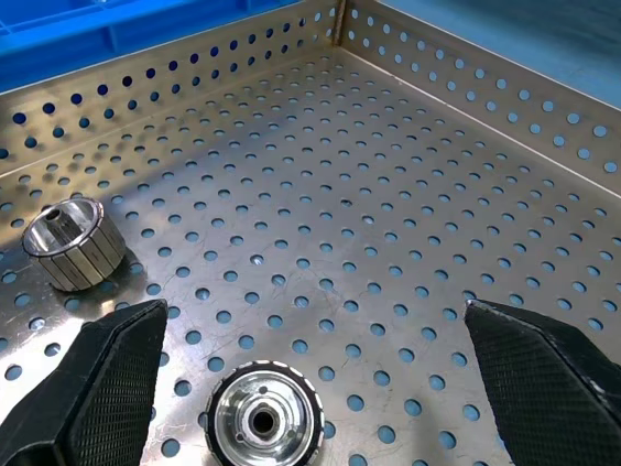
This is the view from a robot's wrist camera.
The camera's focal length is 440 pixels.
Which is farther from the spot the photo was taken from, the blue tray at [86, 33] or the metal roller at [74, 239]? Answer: the blue tray
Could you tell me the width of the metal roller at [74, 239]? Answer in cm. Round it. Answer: 3 cm
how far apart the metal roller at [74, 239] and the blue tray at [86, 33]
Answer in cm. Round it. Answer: 12 cm
